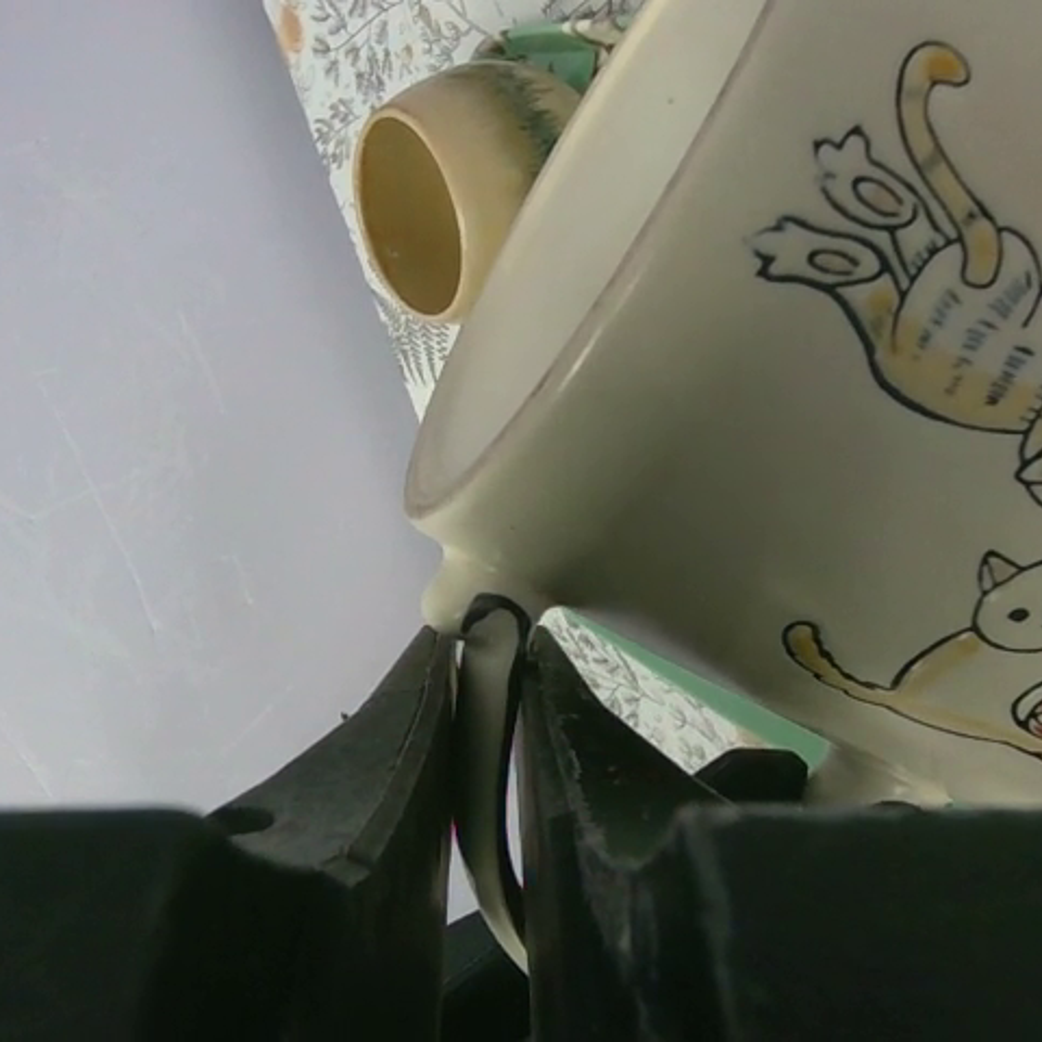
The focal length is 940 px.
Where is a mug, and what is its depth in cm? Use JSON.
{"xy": [454, 146], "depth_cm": 33.8}
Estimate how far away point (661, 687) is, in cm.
53.1
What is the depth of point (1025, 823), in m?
0.03
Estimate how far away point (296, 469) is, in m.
0.68
